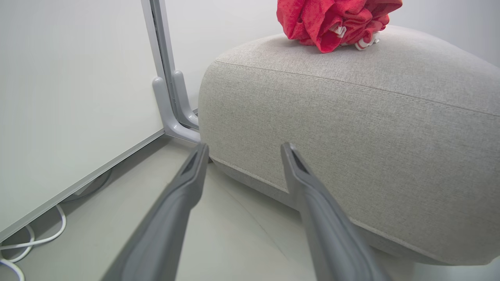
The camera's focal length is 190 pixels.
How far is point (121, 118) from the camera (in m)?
0.489
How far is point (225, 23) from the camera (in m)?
0.742
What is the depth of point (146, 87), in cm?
52.8
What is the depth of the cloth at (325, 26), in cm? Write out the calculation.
True size ~ 16.2 cm
Edges: (282, 26), (385, 26)
Size in pixels = 385 - 282 = 103 px
Depth = focal length * true size / size in pixels = 190 * 16.2 / 103 = 29.9 cm
